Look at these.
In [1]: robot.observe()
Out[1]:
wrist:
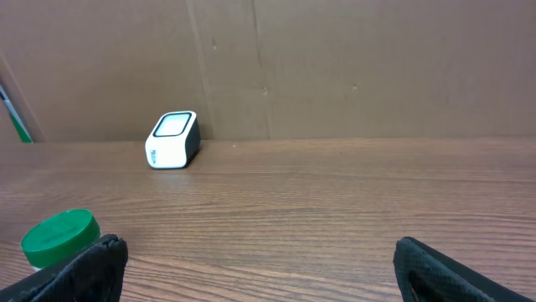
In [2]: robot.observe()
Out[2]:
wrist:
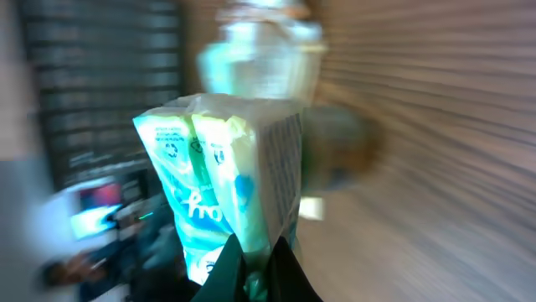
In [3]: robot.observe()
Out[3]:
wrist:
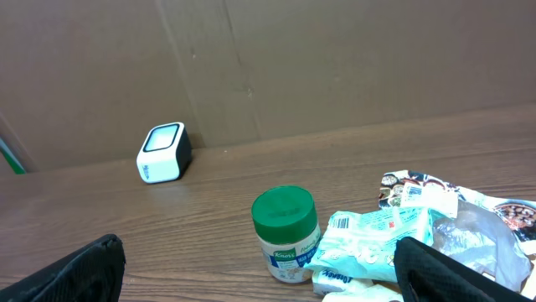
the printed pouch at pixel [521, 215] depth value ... 25.7 centimetres
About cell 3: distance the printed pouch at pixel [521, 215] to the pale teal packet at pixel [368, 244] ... 15.4 centimetres
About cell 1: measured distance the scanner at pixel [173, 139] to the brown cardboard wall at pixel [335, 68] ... 36.4 centimetres
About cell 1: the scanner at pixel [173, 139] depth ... 55.4 centimetres
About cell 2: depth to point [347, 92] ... 21.5 centimetres
